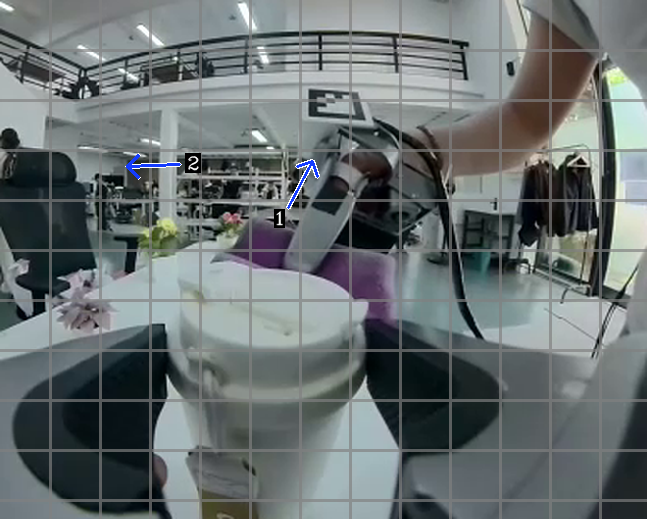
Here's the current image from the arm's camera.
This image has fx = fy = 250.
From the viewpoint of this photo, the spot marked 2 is 5.98 m away.
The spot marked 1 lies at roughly 0.23 m from the camera.
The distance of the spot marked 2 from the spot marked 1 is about 8.77 m.
